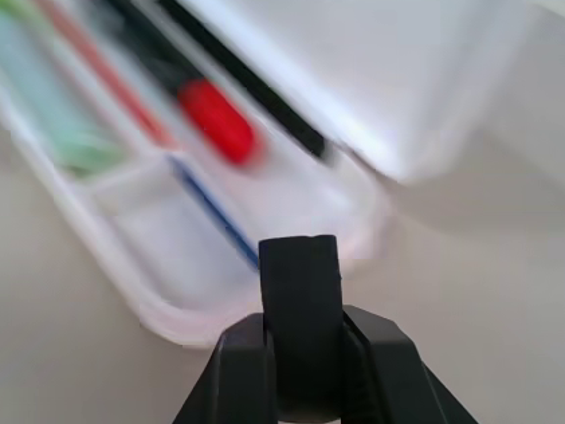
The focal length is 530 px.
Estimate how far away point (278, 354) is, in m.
0.09
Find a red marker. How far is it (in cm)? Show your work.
Pixel: (201, 99)
Edge pixels: (154, 78), (181, 54)
Size in the image = sqrt((181 - 154)^2 + (78 - 54)^2) = 36 px
Physical size: about 1.5 cm
Depth = focal length * physical size / size in the image = 530 * 1.5 / 36 = 22.1 cm
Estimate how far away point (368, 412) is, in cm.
7.0
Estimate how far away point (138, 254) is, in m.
0.18
